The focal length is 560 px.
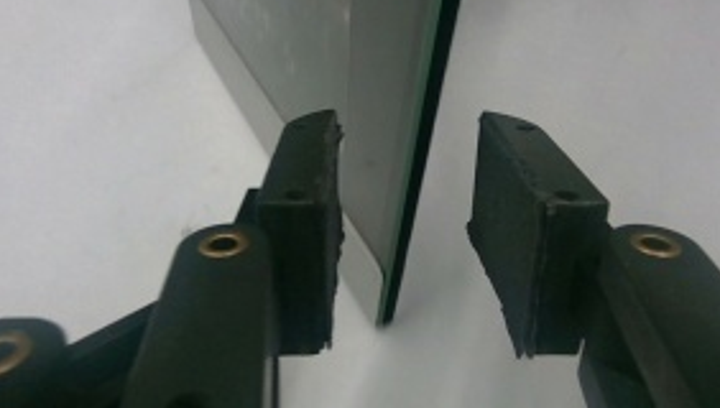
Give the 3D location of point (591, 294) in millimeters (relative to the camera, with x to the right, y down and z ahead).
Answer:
(35, 14, 83)

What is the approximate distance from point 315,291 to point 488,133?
44 millimetres

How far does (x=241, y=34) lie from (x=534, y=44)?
0.110 metres

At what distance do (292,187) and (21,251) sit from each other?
153mm

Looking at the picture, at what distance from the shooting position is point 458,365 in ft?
0.490

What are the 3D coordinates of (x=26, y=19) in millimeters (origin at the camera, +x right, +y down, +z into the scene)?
(-163, -91, 271)

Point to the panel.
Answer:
[343, 31]

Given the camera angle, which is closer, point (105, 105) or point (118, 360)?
point (118, 360)

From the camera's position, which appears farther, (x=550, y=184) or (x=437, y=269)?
(x=437, y=269)

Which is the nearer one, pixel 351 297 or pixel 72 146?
pixel 351 297

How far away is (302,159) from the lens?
0.094 m

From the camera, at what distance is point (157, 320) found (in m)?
0.065

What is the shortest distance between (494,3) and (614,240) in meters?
0.170

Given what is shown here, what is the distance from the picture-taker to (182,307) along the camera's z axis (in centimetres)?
6.7

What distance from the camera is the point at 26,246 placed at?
195mm

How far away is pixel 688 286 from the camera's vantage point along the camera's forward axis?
6.9 centimetres

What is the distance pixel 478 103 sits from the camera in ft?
0.643

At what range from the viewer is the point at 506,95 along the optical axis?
196 mm
